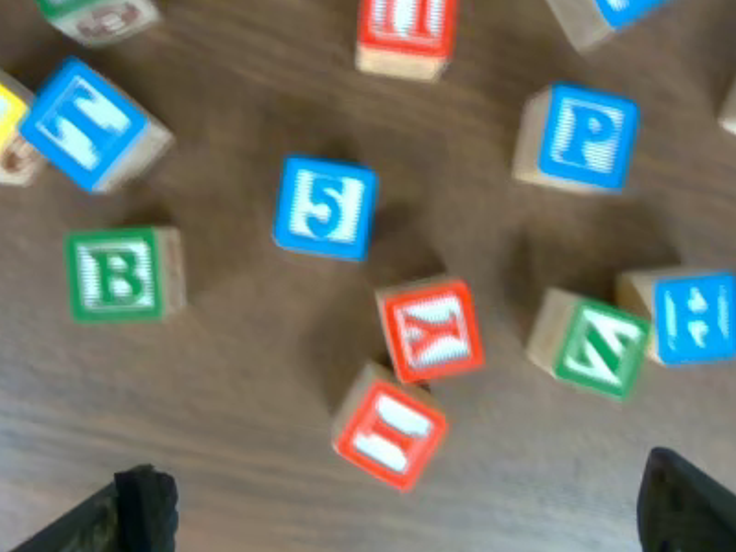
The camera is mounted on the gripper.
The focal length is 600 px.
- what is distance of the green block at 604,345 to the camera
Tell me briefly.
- 0.212 m.
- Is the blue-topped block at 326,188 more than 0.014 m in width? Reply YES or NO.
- YES
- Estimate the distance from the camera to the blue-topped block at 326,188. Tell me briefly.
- Roughly 0.199 m from the viewpoint.
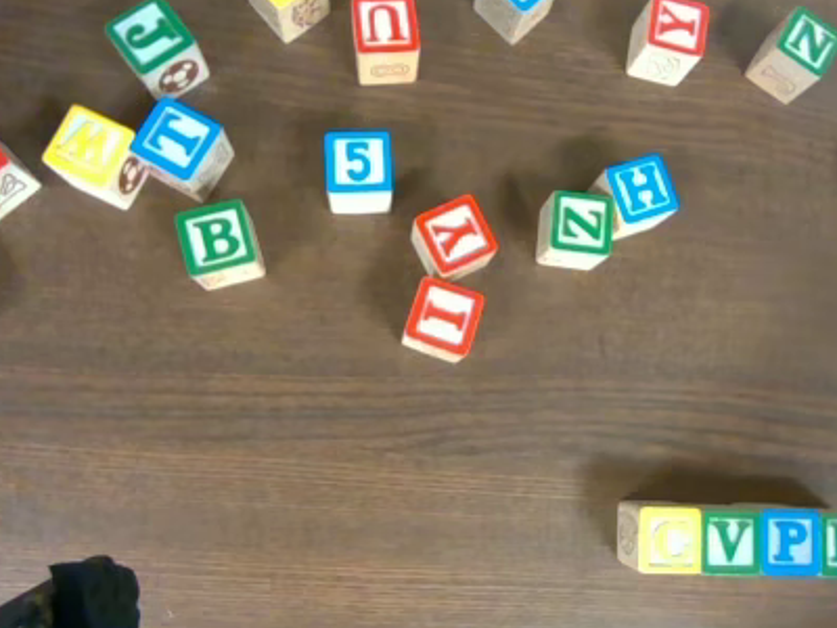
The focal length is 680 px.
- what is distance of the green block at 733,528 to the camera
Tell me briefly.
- 0.319 m.
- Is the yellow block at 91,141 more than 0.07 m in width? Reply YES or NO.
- NO
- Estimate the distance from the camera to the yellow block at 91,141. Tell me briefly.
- Roughly 0.300 m from the viewpoint.
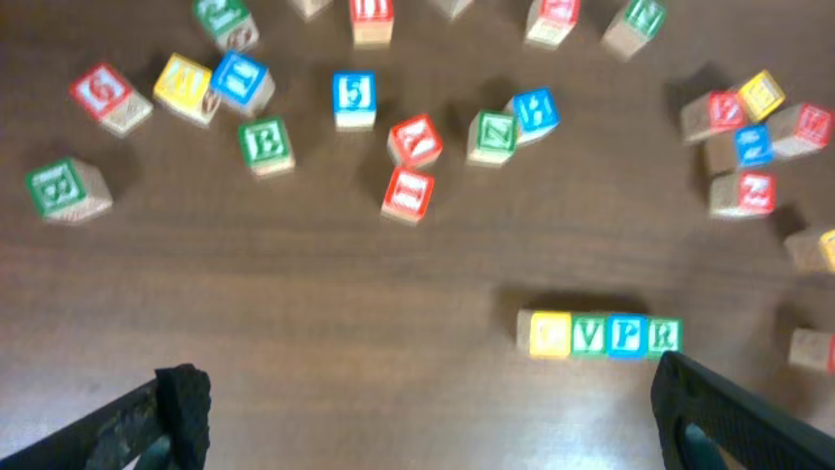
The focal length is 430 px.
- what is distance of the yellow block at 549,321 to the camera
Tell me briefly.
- 0.312 m.
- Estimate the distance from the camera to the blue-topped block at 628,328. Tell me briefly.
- Roughly 0.319 m from the viewpoint.
